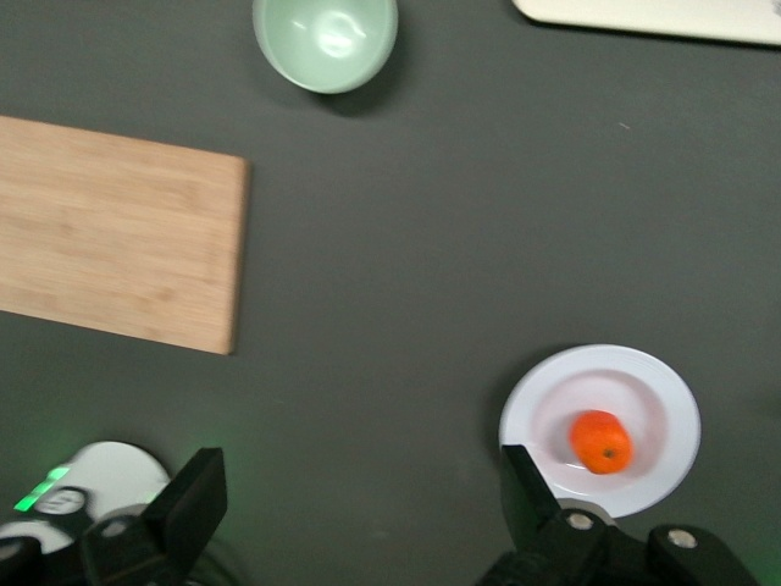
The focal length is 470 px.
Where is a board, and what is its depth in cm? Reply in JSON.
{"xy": [120, 226], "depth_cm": 56.2}
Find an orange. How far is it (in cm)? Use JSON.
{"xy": [601, 440], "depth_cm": 52.0}
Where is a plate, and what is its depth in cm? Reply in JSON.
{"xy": [622, 381], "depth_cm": 54.4}
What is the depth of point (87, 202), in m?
0.559
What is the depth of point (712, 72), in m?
0.484
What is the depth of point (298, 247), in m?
0.562
